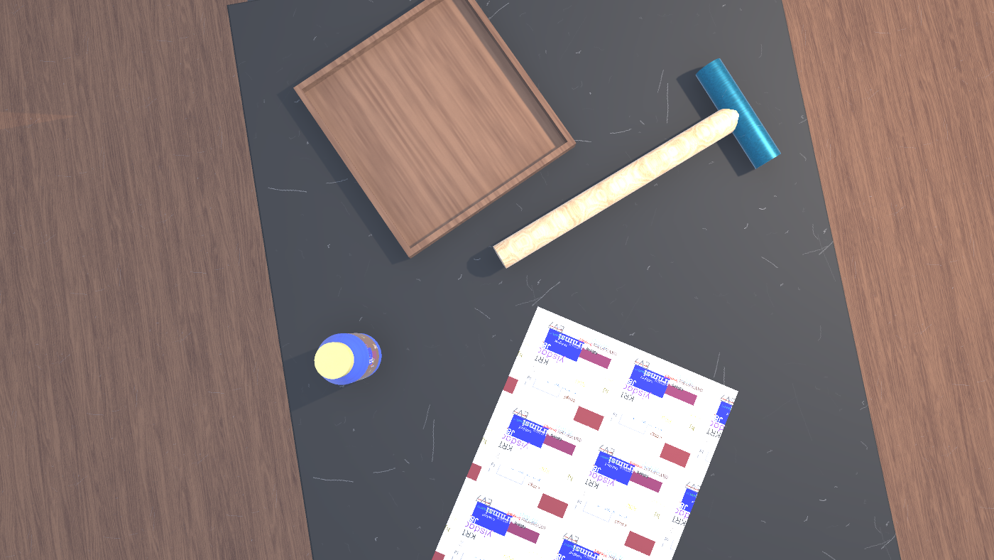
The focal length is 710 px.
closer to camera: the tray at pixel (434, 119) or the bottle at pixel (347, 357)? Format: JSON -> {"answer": "bottle"}
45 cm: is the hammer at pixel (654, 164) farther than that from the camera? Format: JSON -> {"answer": true}
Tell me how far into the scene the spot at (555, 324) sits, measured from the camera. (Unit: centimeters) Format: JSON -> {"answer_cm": 69.2}
